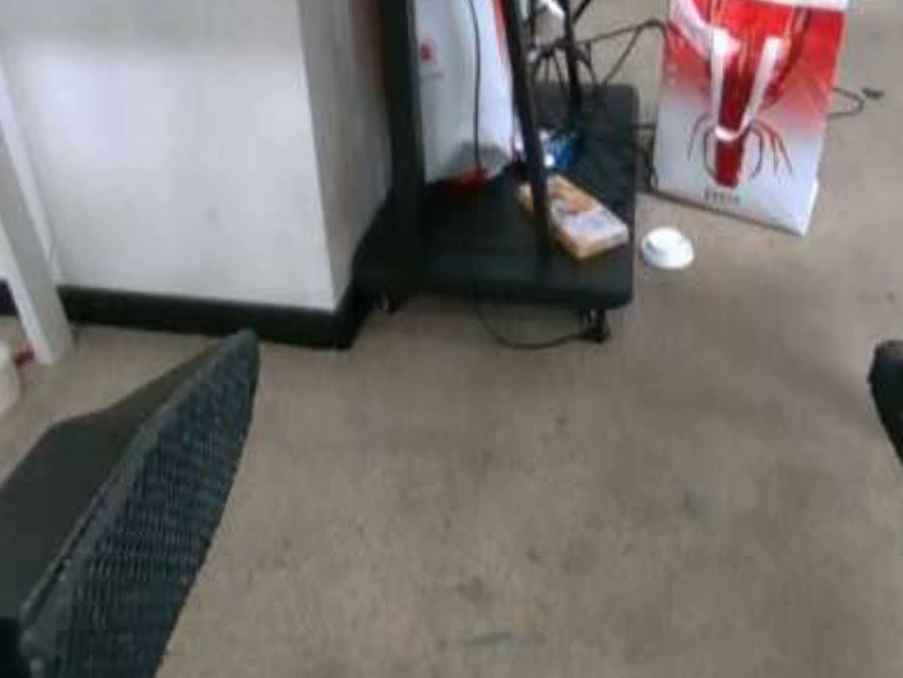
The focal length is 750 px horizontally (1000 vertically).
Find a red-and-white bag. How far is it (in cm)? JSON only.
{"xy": [745, 97], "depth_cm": 125.9}
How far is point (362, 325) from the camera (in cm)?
113.8
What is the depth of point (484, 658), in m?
0.736
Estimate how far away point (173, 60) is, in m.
0.958
